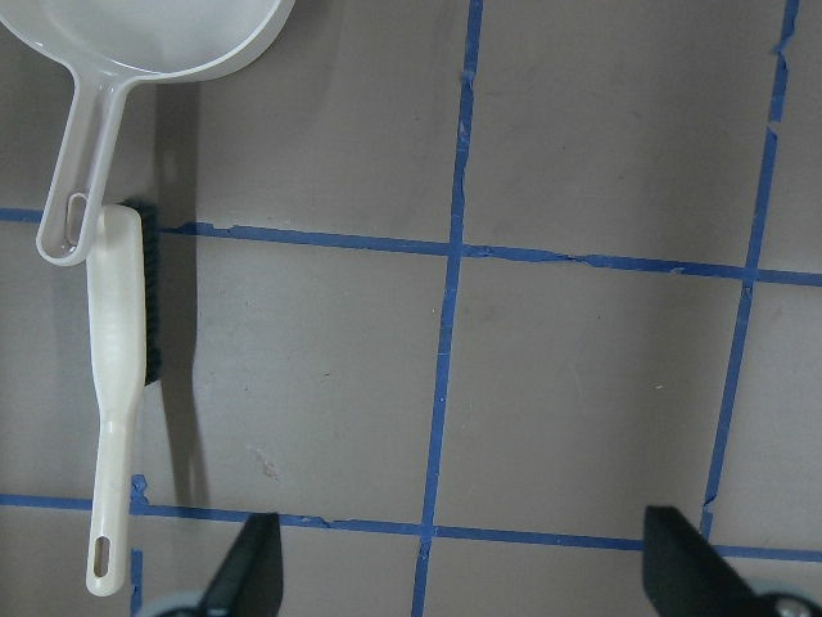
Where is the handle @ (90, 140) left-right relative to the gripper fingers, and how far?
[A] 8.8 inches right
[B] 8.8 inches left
B
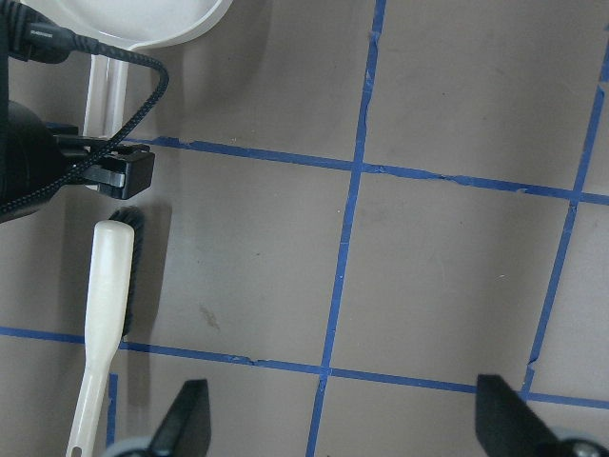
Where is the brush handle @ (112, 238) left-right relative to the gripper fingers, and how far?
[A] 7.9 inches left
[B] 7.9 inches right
A
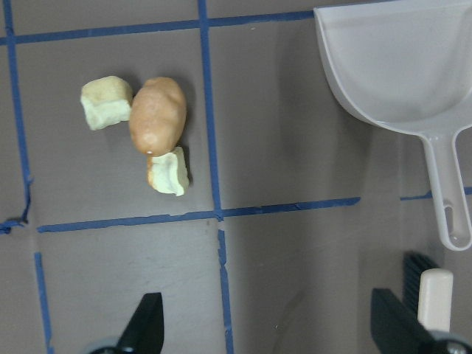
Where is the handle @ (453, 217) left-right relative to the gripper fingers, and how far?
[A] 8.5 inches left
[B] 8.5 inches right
B
